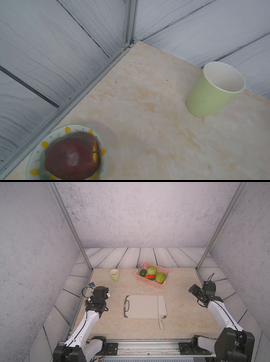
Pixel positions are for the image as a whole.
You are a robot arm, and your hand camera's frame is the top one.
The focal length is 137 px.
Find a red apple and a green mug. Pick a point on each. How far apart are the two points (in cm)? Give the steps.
Red apple: at (71, 156), depth ≈ 19.4 cm
Green mug: at (212, 90), depth ≈ 25.1 cm
Gap in the image plane ≈ 25.5 cm
Depth gap = 25.1 - 19.4 = 5.7 cm
Total distance = √(gap in the image plane² + depth gap²) = √(25.5² + 5.7²) = 26.1 cm
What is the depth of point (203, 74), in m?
0.261
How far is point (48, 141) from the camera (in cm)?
22.3
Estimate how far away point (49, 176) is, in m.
0.217
